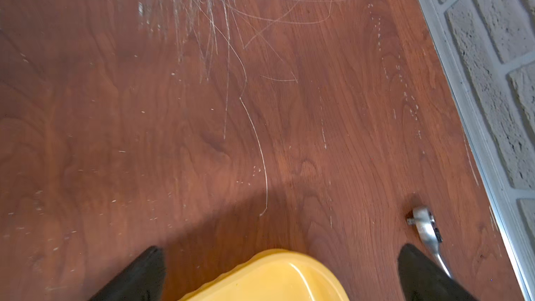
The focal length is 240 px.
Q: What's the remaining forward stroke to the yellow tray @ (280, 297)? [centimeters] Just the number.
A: 6.8
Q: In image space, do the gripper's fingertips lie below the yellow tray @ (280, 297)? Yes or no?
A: no
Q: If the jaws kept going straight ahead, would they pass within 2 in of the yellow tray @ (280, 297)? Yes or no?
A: no
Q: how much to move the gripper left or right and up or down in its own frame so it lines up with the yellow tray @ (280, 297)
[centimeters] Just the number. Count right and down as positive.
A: (-0.3, 14.4)
